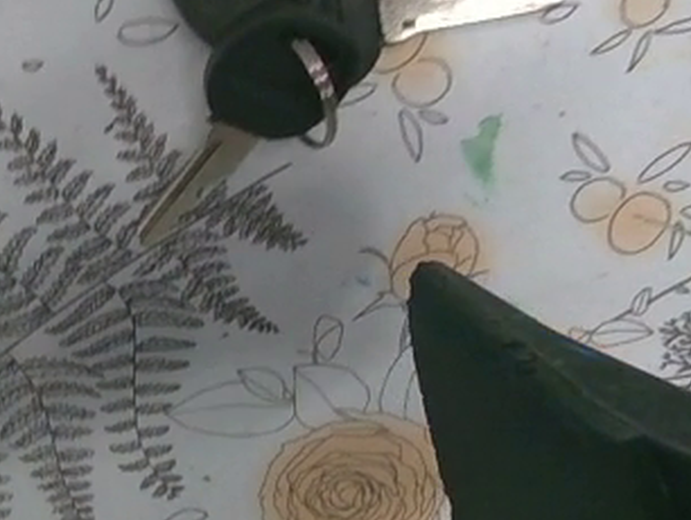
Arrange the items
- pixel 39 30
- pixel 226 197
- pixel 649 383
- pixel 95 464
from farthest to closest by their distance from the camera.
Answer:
pixel 95 464 → pixel 226 197 → pixel 39 30 → pixel 649 383

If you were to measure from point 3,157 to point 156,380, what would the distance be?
0.054 metres

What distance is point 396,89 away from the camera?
0.154 m

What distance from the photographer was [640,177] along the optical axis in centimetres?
17.1

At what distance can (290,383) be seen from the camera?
18.0 centimetres

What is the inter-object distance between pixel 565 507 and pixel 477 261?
84mm

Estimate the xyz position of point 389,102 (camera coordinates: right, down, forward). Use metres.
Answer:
(0.007, -0.027, 0.155)

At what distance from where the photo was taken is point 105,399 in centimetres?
17.5

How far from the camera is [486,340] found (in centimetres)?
11.5

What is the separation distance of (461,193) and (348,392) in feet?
0.154

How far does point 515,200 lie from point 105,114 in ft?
0.250

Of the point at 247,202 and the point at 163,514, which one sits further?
the point at 163,514

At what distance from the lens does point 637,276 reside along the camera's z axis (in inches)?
7.14

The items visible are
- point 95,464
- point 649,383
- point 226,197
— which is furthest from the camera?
point 95,464

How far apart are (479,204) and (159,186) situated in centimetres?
5.9

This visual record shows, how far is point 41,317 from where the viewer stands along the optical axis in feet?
0.536

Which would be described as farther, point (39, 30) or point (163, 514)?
point (163, 514)

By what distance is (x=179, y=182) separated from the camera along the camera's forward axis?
15.5 centimetres

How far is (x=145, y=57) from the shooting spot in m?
0.143

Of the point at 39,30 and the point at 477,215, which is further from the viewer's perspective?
the point at 477,215

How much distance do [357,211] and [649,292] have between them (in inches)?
2.40

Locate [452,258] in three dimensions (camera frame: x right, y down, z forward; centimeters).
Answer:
(1.9, -0.1, 17.2)

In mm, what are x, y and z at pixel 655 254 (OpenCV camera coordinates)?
(58, -2, 180)
